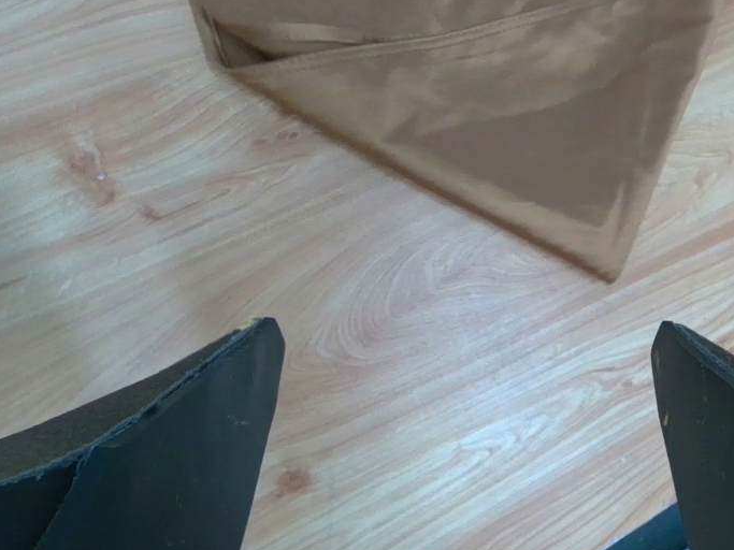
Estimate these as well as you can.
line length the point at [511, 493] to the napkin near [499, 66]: 23cm
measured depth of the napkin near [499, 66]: 37cm
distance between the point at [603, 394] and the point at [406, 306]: 12cm
